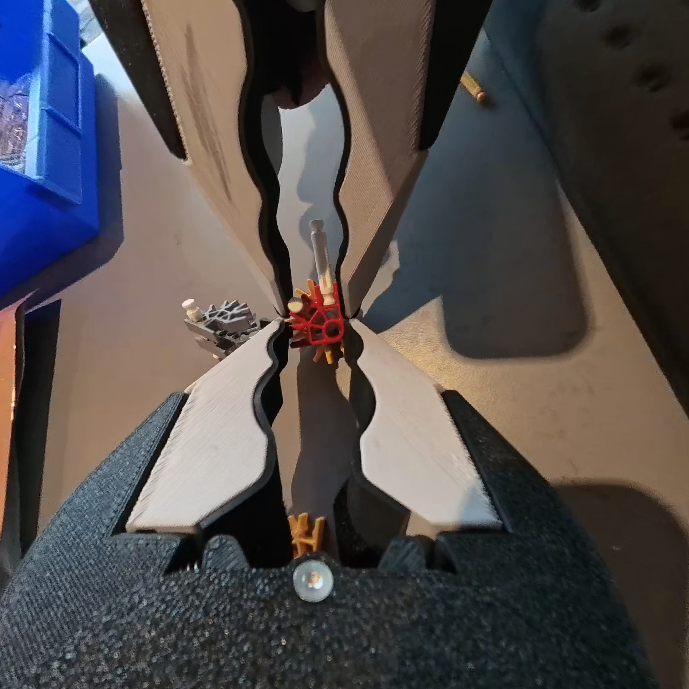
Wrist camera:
The range from the camera to the counter at (x=512, y=415) is 130 millimeters.
The depth of the spot at pixel (x=236, y=270) is 192 millimeters.
Relative to the camera, the white rod at (x=320, y=253) sits at a depth of 140 millimeters.
